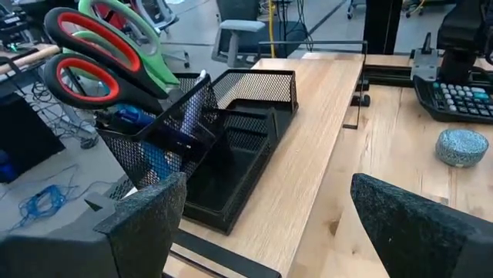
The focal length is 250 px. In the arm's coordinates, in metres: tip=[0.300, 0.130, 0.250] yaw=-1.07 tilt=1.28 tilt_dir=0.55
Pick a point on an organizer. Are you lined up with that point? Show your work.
Organizer: at (243, 105)
Where the gripper would land if it went straight down: below the picture
Error right in the picture ≈ -0.037 m
Error up in the picture ≈ 0.262 m
Picture right, in the arm's axes = (cos(yaw), sin(yaw)) = (cos(-1.07), sin(-1.07)) = (0.480, -0.877)
Picture up, in the arm's axes = (-sin(yaw), cos(yaw)) = (0.877, 0.480)
Move = error right × picture right + error up × picture up = -0.037 × (0.480, -0.877) + 0.262 × (0.877, 0.480) = (0.212, 0.158) m
Goal = tip + move = (0.300, 0.130) + (0.212, 0.158) = (0.512, 0.288) m
Distance to move = √(0.212² + 0.158²) = 0.264 m
Lined up (within 0.02 m)? 0.264 ≥ 0.02, so no
